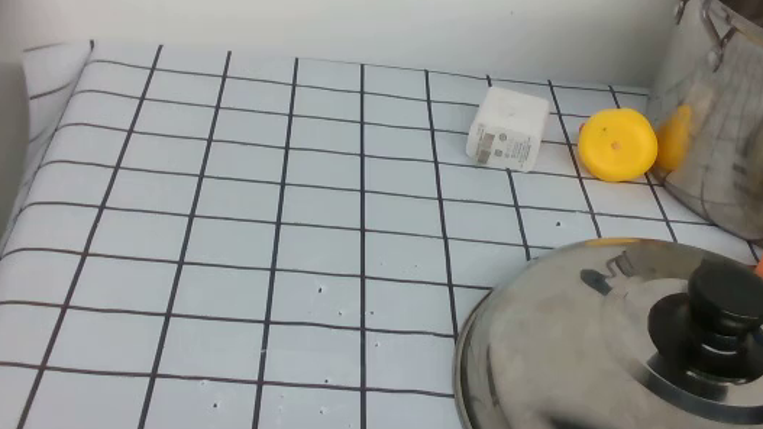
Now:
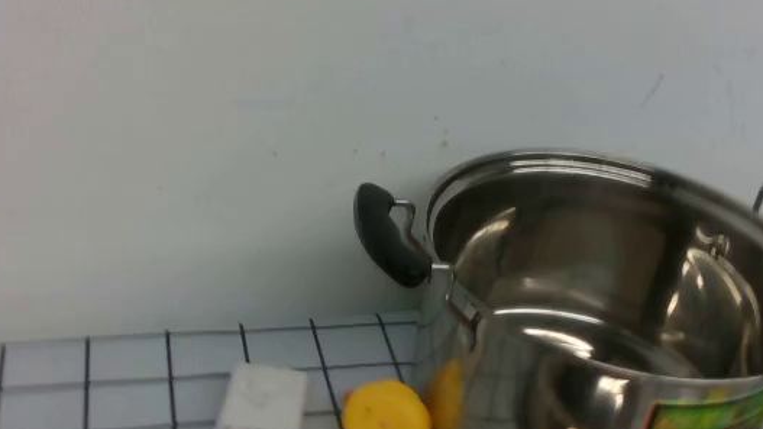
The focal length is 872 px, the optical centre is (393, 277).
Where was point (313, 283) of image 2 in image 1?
[559, 40]
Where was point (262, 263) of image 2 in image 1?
[519, 12]
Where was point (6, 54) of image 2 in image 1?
out of view
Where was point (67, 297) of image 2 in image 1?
[354, 18]
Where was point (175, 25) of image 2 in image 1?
out of view
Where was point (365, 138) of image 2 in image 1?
out of view
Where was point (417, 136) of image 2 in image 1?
out of view
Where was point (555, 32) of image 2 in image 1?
out of view
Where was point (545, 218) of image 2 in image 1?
out of view
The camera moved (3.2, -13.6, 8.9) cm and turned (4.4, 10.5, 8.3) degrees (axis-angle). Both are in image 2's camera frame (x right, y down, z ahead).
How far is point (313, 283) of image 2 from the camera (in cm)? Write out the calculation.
Match in image 1: (559, 40)
Lens distortion: small
Corrected for the turn = (559, 40) rotated by (-4.4, -10.5, -8.3) degrees = (366, 104)
Parallax in y = 104 - 283 = -179 px
Pixels from centre = 104 - 277 = -173 px
Depth = (focal length × move down - pixels from centre × move ahead) / parallax = (872 × (-13.6) - (-173) × 8.9) / (-179) = (-11859.2 - (-1539.7)) / (-179) = -10319.5 / (-179) = 57.7 cm
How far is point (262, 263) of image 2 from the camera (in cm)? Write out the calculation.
Match in image 1: (519, 12)
Lens distortion: small
Corrected for the turn = (519, 12) rotated by (-4.4, -10.5, -8.3) degrees = (324, 81)
Parallax in y = 81 - 263 = -182 px
Pixels from centre = 81 - 277 = -196 px
Depth = (focal length × move down - pixels from centre × move ahead) / parallax = (872 × (-13.6) - (-196) × 8.9) / (-182) = (-11859.2 - (-1744.4)) / (-182) = -10114.8 / (-182) = 55.6 cm
